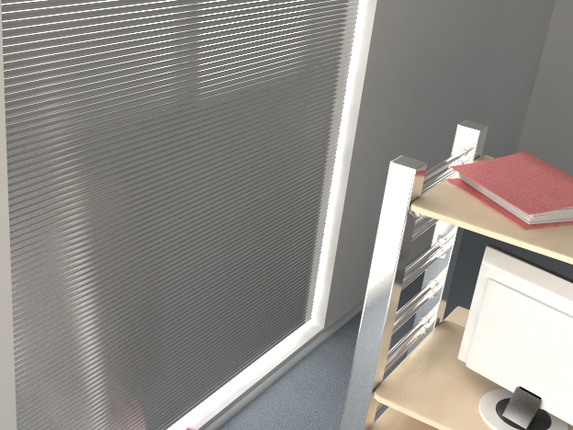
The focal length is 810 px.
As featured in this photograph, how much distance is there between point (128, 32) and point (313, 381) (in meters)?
2.06

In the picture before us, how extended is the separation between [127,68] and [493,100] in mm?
3670

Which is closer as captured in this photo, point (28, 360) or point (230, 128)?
point (28, 360)

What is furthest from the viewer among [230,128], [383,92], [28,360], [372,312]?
[383,92]

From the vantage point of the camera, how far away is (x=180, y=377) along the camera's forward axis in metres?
3.21

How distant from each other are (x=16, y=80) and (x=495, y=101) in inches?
162

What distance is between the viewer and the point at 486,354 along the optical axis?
231 centimetres

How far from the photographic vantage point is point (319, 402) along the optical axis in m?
3.68

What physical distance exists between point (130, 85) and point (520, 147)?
474 cm

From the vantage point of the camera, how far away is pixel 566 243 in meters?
1.94

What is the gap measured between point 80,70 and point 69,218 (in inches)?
17.1

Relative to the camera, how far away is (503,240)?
1.94 m

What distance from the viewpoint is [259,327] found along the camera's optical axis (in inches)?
145

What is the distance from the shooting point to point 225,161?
3014mm

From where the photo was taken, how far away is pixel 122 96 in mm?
2424

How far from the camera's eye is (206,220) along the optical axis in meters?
3.02

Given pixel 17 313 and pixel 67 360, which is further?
pixel 67 360

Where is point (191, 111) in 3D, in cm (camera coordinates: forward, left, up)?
(274, 32, 34)

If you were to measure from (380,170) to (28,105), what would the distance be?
2.36 metres

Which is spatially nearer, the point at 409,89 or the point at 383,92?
the point at 383,92

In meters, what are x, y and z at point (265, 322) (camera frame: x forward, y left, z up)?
(3.74, 0.10, -0.49)

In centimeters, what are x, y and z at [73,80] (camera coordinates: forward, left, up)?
(223, 58, 37)

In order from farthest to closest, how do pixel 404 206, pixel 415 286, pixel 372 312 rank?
pixel 415 286 > pixel 372 312 > pixel 404 206
